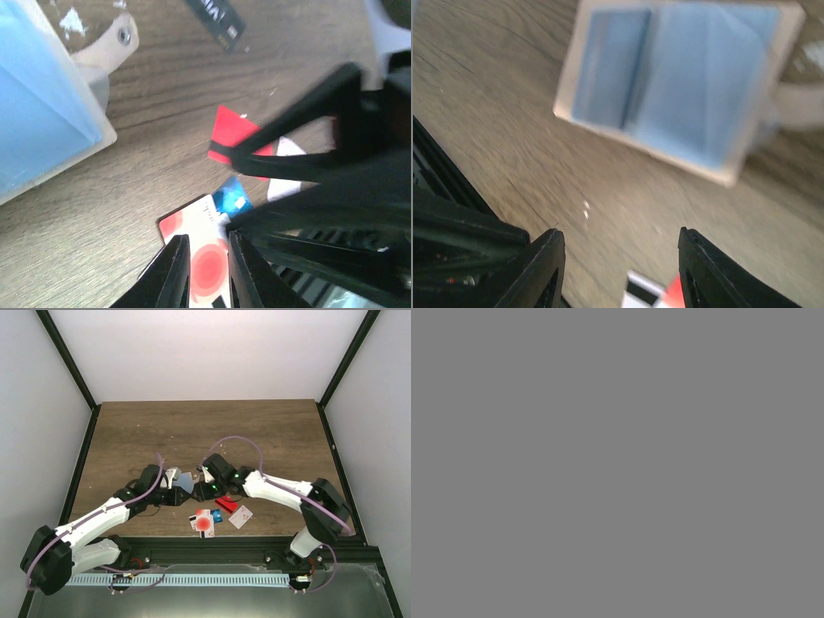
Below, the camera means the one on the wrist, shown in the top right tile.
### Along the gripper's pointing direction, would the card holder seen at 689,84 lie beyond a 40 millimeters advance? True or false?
True.

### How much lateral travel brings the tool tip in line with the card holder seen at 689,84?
1.7 inches to the right.

